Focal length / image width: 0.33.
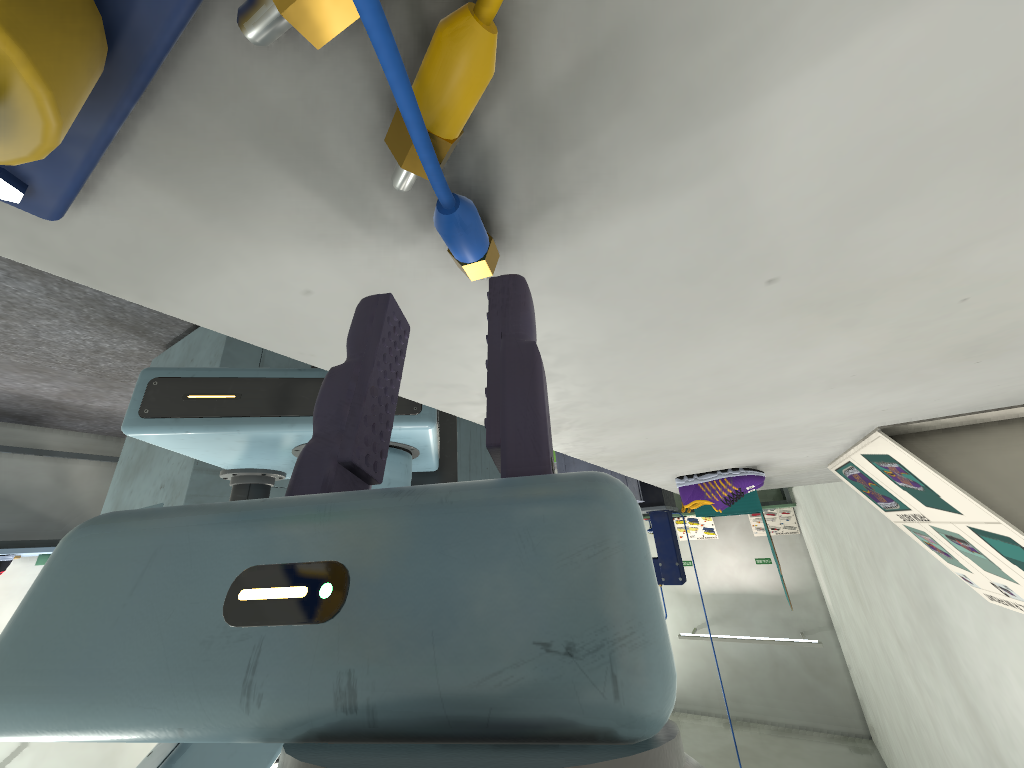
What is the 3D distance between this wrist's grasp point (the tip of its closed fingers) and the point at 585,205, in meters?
0.048

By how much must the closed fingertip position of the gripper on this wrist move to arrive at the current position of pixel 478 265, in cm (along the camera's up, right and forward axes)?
(1.4, -0.5, 1.2)

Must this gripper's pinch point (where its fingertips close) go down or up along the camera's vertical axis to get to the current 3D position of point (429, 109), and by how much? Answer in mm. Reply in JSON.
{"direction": "up", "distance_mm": 34}

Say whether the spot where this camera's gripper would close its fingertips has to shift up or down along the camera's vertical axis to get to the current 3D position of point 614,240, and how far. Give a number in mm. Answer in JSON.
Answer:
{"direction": "up", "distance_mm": 29}

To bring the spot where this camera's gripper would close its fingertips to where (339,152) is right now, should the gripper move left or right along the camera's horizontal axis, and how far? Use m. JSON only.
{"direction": "left", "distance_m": 0.042}

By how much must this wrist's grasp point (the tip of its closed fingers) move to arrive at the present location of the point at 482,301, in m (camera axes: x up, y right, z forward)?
(0.012, -0.008, 0.059)

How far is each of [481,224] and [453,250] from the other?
12 millimetres

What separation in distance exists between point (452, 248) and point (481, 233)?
1.0 centimetres

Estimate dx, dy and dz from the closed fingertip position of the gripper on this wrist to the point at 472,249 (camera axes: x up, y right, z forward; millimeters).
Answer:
(16, -6, 3)

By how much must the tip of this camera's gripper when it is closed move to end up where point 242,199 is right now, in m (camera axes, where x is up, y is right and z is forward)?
(0.031, -0.078, 0.001)

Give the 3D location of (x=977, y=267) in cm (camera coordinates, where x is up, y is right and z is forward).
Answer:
(5.5, 22.1, 17.7)

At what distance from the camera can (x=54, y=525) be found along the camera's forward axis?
249.4 cm

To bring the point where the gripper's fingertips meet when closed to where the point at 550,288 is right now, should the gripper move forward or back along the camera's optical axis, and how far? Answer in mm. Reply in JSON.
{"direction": "forward", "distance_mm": 54}

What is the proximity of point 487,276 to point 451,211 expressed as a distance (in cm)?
3.4

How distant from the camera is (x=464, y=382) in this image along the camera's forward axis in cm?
26.2

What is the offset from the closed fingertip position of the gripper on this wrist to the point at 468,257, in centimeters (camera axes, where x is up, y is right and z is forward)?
(1.5, -0.8, 0.6)

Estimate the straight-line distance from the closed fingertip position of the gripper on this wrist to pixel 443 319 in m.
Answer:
0.077

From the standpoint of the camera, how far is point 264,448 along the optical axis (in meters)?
0.471

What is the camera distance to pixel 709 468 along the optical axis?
755 millimetres

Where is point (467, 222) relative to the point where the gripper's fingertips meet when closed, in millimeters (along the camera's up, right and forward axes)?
(20, -7, -8)
